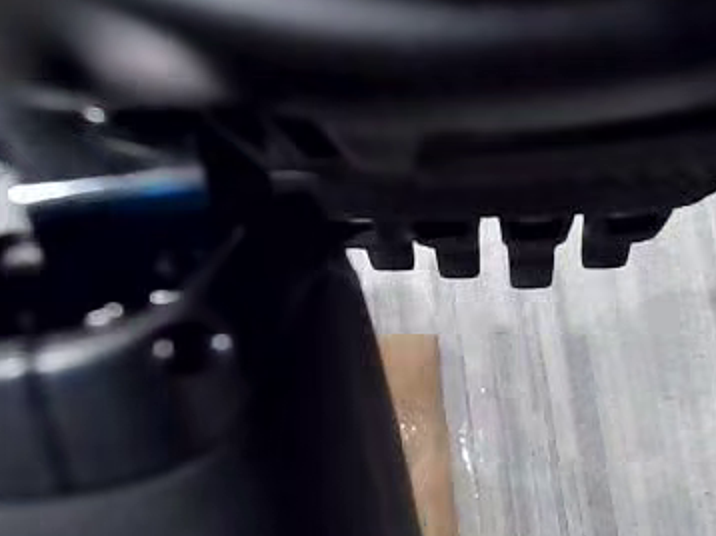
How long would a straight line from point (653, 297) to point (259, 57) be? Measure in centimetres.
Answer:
approx. 67.6 centimetres
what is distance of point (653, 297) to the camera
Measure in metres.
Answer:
approx. 0.636 metres
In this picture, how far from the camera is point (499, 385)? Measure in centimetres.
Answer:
approx. 75.0 centimetres
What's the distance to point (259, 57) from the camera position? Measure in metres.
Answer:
approx. 0.052 metres
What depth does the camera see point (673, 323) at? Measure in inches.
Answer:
approx. 24.3 inches
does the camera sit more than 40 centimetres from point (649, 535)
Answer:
yes
